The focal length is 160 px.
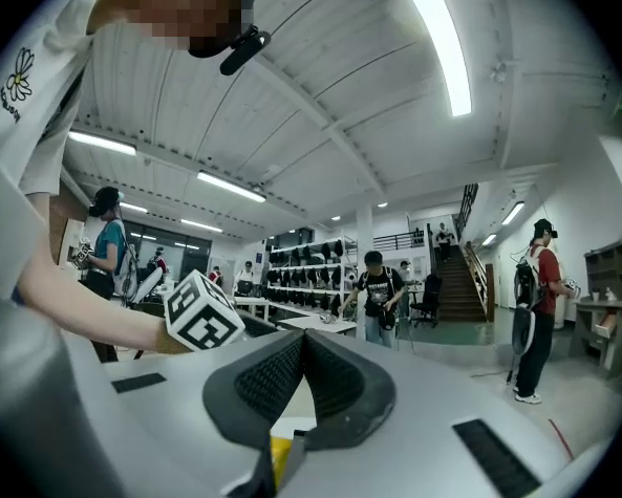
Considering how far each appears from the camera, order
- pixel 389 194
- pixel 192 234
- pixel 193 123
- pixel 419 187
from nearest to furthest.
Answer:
pixel 193 123
pixel 419 187
pixel 389 194
pixel 192 234

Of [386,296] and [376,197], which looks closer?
[386,296]

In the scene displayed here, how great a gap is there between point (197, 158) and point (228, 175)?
0.59 meters

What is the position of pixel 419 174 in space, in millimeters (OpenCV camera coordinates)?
(1764, -1211, 2176)

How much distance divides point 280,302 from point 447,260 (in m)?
5.21

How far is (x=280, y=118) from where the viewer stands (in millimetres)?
1495

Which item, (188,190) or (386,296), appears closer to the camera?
(386,296)

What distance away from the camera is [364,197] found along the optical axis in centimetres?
280.5

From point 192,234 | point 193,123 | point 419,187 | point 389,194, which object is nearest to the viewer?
point 193,123

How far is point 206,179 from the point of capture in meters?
1.94

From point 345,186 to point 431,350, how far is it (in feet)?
9.89

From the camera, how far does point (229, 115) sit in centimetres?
138.3

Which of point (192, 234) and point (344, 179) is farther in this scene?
point (192, 234)

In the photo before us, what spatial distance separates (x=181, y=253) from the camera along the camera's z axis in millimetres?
3956

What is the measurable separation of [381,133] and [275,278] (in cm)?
317.8

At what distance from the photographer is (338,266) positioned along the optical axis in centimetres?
234.8

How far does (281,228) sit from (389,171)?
296.5 cm

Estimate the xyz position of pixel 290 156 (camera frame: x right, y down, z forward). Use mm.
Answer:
(-297, -1341, 2100)

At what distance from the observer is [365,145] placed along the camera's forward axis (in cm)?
180.7

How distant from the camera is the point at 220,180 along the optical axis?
6.529 feet

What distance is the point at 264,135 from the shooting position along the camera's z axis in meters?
1.72

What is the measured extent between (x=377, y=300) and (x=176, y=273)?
5.16 m

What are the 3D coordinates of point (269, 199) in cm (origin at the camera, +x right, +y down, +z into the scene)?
(-83.5, -99.0, 303.3)
